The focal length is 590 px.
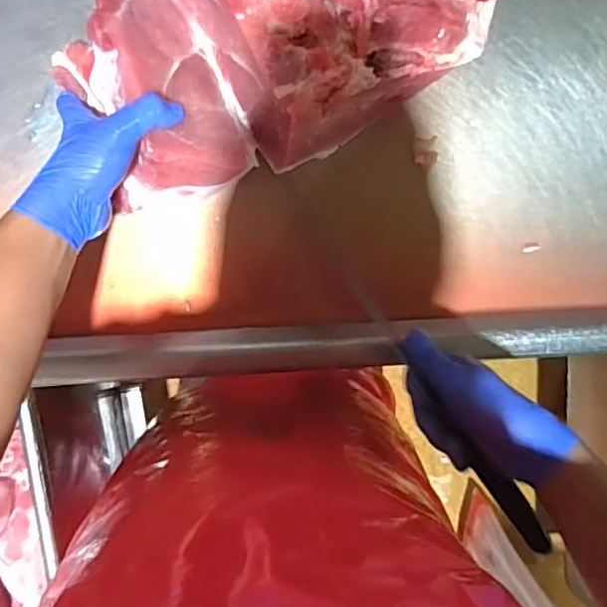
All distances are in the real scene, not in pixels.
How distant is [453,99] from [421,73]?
0.081m

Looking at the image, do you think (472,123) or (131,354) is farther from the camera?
(131,354)

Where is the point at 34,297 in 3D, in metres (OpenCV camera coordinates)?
(-0.176, -0.005, 0.390)

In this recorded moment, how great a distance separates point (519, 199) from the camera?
1.865 ft

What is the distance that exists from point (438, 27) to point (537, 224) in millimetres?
216

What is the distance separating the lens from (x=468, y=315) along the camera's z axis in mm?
569

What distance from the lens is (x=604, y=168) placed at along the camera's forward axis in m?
0.572

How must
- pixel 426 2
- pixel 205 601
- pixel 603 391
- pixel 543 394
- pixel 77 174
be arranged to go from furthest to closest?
pixel 543 394
pixel 603 391
pixel 426 2
pixel 77 174
pixel 205 601

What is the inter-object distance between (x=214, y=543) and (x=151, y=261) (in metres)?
0.312

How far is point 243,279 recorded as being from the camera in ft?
1.949

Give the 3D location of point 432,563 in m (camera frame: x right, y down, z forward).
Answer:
(0.063, 0.126, 0.296)

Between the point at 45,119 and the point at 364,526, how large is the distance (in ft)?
1.436

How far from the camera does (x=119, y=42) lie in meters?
0.447

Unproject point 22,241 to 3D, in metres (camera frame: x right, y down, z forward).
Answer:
(-0.185, -0.042, 0.391)

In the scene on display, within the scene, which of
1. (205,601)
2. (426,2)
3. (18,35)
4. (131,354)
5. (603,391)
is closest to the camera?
(205,601)

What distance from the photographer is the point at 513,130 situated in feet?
1.842

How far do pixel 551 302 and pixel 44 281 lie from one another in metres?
0.459

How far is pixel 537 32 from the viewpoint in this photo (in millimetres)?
557

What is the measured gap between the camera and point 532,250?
0.572m

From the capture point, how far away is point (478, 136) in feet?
1.836

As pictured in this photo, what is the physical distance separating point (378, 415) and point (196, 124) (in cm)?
40.1

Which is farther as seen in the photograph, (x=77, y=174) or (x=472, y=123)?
(x=472, y=123)

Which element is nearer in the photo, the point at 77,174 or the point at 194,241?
the point at 77,174
